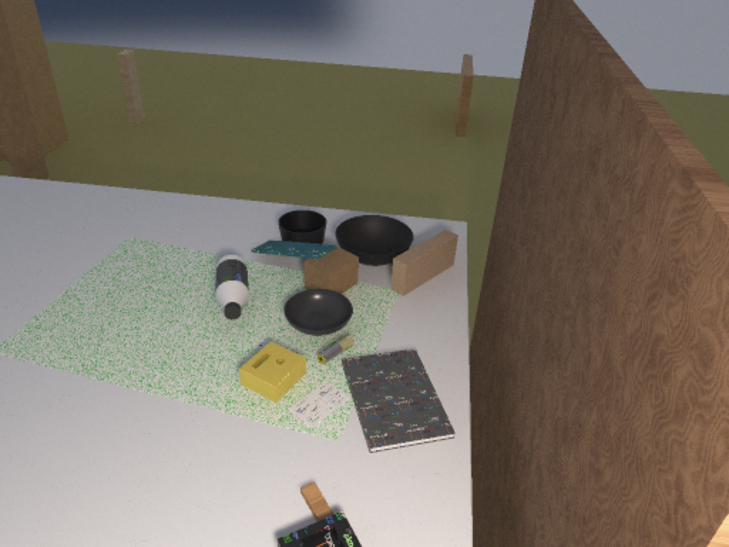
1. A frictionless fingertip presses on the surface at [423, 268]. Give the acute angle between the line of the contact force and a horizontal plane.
0°
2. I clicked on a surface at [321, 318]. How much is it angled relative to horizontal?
1°
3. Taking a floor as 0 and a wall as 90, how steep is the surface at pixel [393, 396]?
0°
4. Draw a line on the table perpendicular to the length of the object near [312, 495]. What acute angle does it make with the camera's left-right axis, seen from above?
32°
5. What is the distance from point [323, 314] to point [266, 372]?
0.209 m
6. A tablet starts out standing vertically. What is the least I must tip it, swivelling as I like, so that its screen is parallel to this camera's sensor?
34°
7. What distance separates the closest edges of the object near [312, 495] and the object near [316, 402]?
0.102 m
